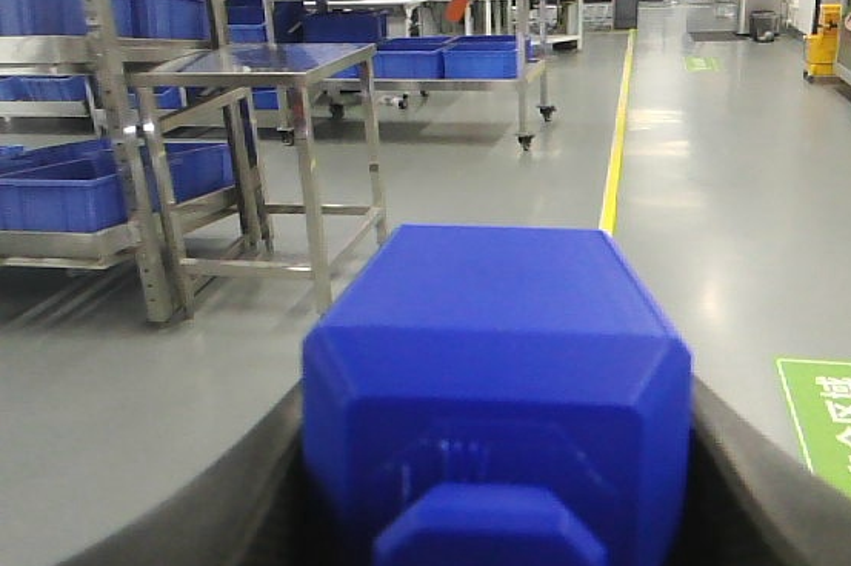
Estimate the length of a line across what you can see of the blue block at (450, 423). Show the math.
Actual span ≈ 4.6 cm
Endpoints: (302, 423), (690, 423)
Span in the image = 690 − 302 = 388 px
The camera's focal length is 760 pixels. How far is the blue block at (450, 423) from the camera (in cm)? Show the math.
Distance = focal length × actual span ÷ span in the image = 760 × 4.6 ÷ 388 = 9.0 cm
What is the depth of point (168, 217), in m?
2.29
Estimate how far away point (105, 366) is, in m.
2.15
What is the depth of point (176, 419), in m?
1.89
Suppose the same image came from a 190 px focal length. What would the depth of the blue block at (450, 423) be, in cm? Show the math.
Distance = focal length × actual span ÷ span in the image = 190 × 4.6 ÷ 388 = 2.3 cm
